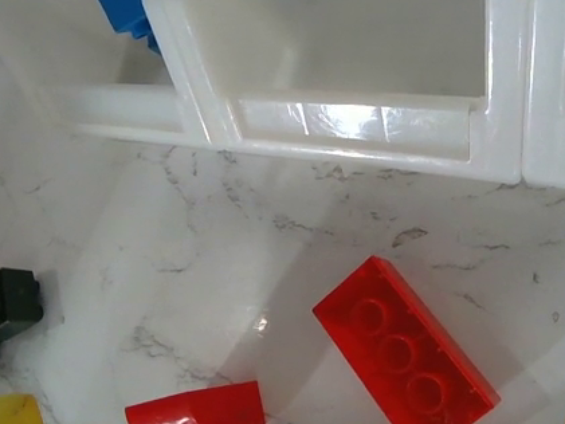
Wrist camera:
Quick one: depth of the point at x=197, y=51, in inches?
About 7.7 in.
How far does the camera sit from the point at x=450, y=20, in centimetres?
Depth: 21.3 cm.
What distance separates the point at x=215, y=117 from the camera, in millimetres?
The point at x=215, y=117 sits about 213 mm away.
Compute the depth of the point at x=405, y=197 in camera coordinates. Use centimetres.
Estimated at 21.1 cm.
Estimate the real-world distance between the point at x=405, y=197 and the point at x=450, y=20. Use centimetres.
About 7.5 cm apart.
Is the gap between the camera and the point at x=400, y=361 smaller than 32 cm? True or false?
true
